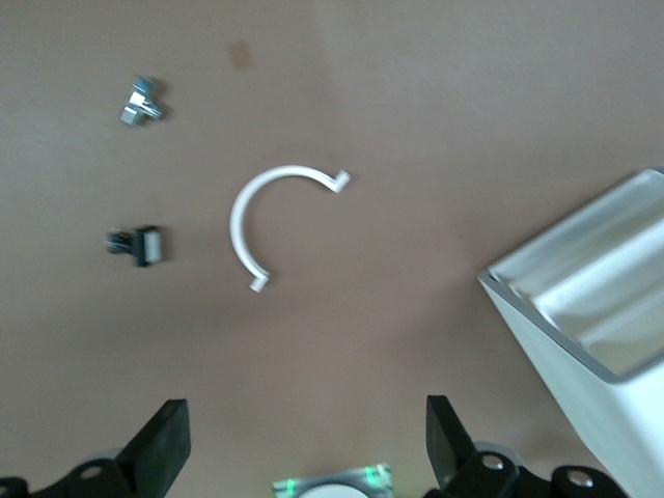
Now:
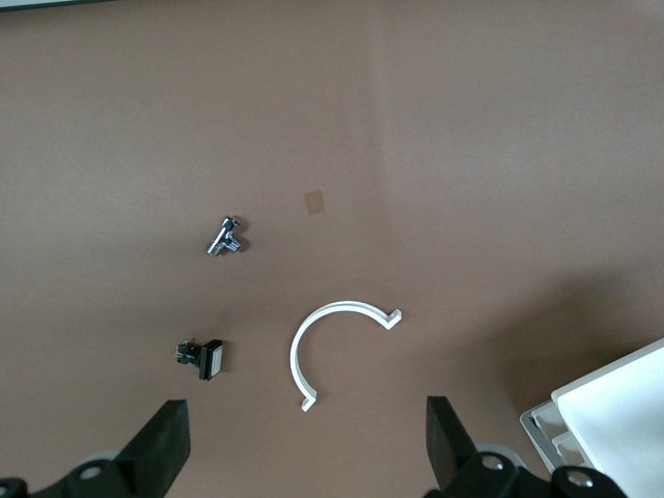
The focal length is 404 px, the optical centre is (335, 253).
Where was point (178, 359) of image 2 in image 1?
[111, 249]
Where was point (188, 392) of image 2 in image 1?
[127, 283]
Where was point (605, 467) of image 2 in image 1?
[559, 288]
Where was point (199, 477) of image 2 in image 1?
[153, 376]
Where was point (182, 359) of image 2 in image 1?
[114, 249]
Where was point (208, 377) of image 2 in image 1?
[144, 263]
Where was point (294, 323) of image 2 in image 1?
[233, 195]
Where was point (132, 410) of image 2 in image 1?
[68, 312]
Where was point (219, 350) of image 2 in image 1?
[154, 235]
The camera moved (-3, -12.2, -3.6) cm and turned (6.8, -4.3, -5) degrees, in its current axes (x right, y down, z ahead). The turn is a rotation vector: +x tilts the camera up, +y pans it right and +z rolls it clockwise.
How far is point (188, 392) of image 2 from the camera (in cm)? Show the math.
In image 1: (127, 283)
Lens distortion: small
Without the rotation = (127, 283) rotated by (-6.8, 4.3, 5) degrees = (158, 313)
Parallax in y = 313 - 392 = -79 px
Pixels from centre = 313 - 253 = 60 px
Depth = (focal length * move down - pixels from centre * move ahead) / parallax = (404 * (-12.2) - 60 * (-3.6)) / (-79) = (-4928.8 - (-216)) / (-79) = -4712.8 / (-79) = 59.7 cm
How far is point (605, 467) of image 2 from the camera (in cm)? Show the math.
In image 1: (559, 288)
Lens distortion: small
Without the rotation = (559, 288) rotated by (-6.8, 4.3, 5) degrees = (599, 362)
Parallax in y = 362 - 467 = -105 px
Pixels from centre = 362 - 253 = 109 px
Depth = (focal length * move down - pixels from centre * move ahead) / parallax = (404 * (-12.2) - 109 * (-3.6)) / (-105) = (-4928.8 - (-392.4)) / (-105) = -4536.4 / (-105) = 43.2 cm
